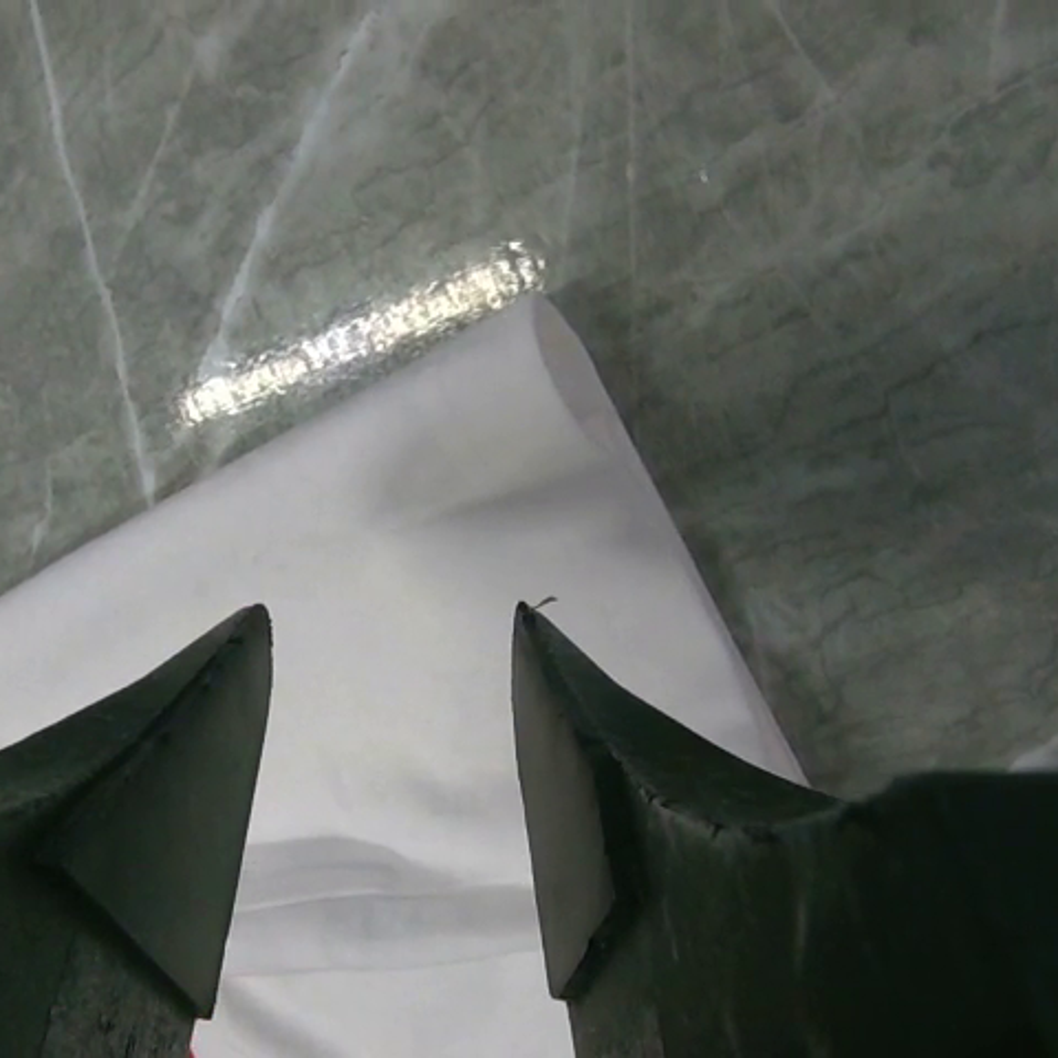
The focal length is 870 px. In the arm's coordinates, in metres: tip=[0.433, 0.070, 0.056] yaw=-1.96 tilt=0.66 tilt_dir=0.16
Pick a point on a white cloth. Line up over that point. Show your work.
White cloth: at (472, 486)
Spot straight below the gripper: (465, 556)
Offset right in the picture ≈ 0.004 m
Offset up in the picture ≈ 0.017 m
Picture right, in the arm's axes = (cos(yaw), sin(yaw)) = (cos(-1.96), sin(-1.96)) = (-0.379, -0.925)
Picture up, in the arm's axes = (-sin(yaw), cos(yaw)) = (0.925, -0.379)
Move = offset right × picture right + offset up × picture up = 0.004 × (-0.379, -0.925) + 0.017 × (0.925, -0.379) = (0.014, -0.010) m
Goal = tip + move = (0.433, 0.070) + (0.014, -0.010) = (0.447, 0.060) m
Distance to move = √(0.014² + (-0.010)²) = 0.017 m
Lined up before the move (within 0.02 m)? 0.017 < 0.02, so yes
